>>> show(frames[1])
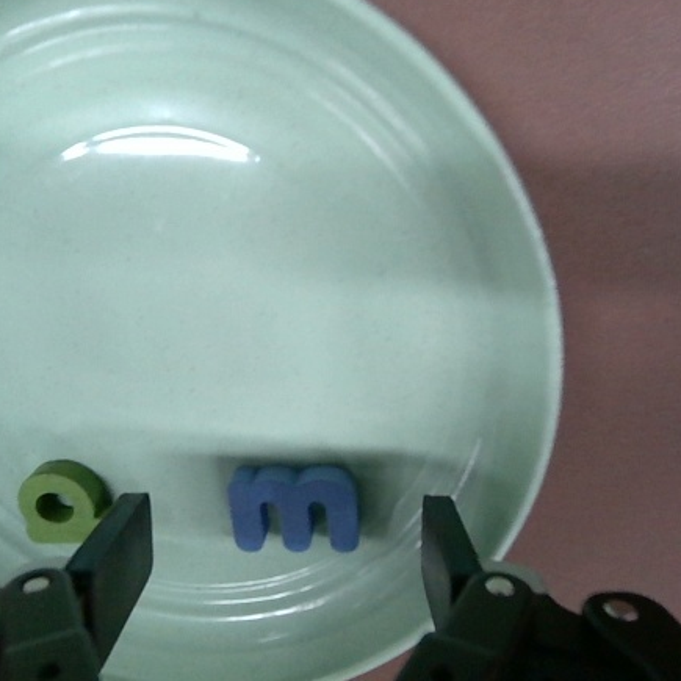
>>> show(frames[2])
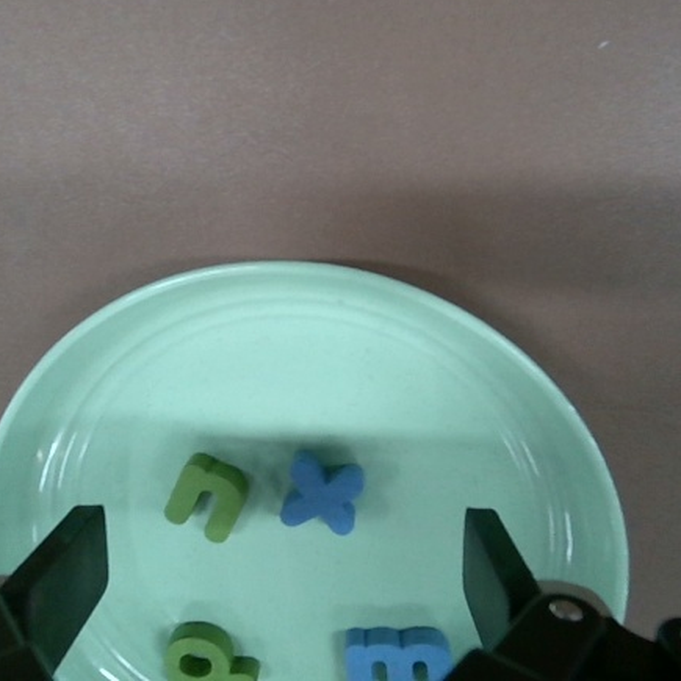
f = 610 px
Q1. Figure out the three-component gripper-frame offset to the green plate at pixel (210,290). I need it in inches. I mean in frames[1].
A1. left 0.8, up 2.7, forward 0.2

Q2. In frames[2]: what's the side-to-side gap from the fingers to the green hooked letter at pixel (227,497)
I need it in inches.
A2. left 0.8

